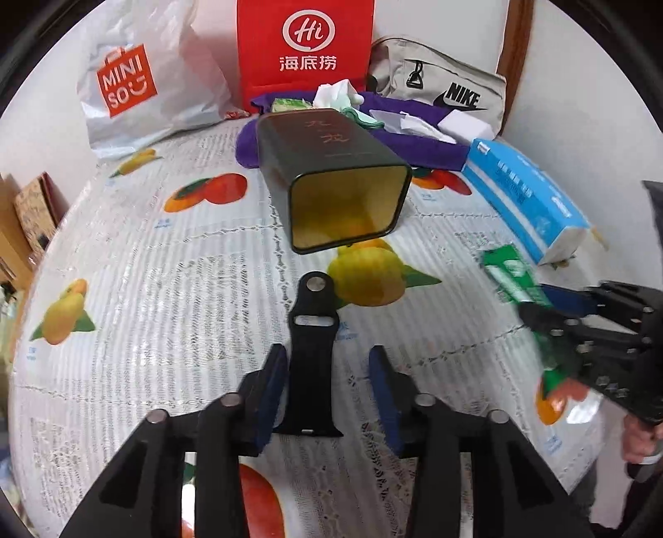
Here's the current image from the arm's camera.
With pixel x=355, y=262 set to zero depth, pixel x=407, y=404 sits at -9 cm.
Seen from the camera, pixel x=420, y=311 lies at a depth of 15 cm.
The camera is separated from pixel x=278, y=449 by 10 cm.
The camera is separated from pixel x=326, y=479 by 9 cm.
